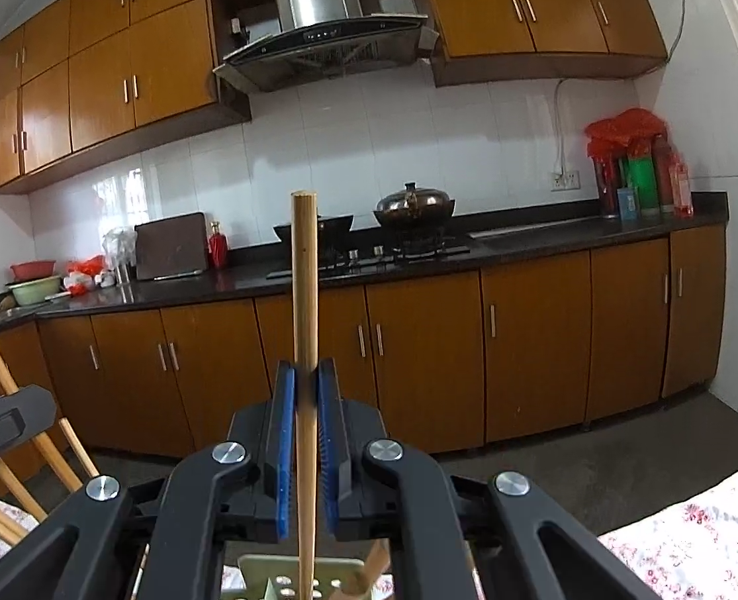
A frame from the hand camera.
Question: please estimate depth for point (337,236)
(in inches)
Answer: Approximately 60.0in.

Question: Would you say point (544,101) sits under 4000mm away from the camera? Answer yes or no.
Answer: Yes.

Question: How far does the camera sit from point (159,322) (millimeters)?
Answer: Approximately 1389mm.

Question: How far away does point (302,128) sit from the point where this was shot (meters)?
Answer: Approximately 1.765m.

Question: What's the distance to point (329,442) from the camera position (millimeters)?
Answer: Approximately 83mm.

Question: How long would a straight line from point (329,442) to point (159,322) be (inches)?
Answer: Approximately 59.8in.

